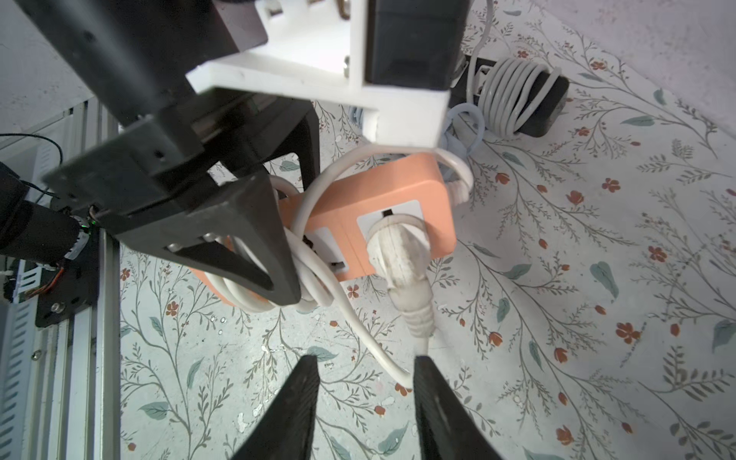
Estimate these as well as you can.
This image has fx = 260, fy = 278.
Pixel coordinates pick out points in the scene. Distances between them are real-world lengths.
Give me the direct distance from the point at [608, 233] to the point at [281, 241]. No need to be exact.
32 cm

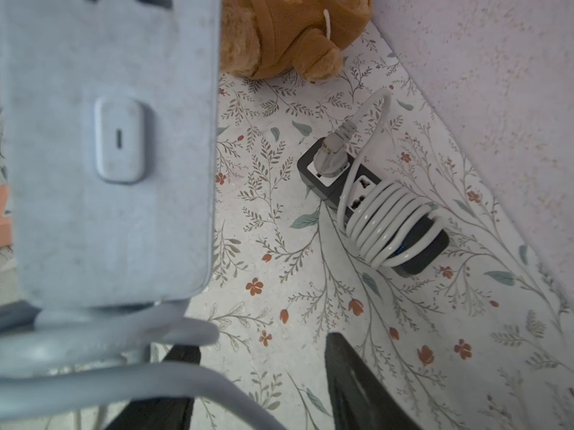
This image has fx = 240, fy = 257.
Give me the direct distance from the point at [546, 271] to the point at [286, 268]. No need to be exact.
30 cm

